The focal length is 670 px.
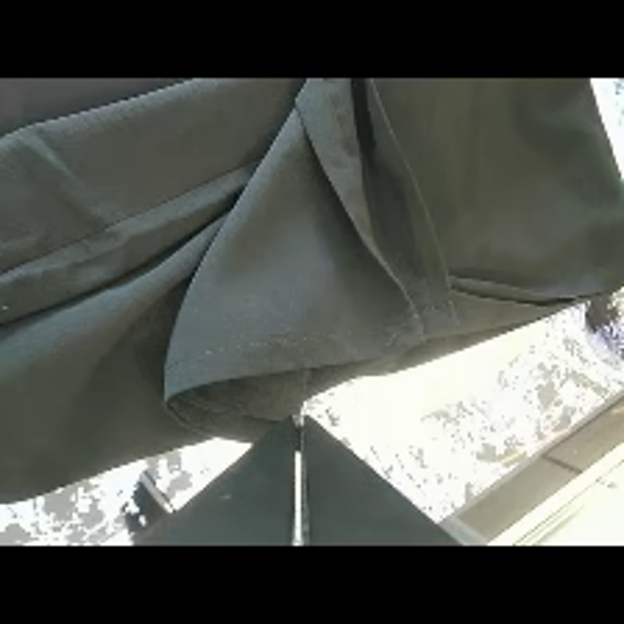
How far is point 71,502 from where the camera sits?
361mm
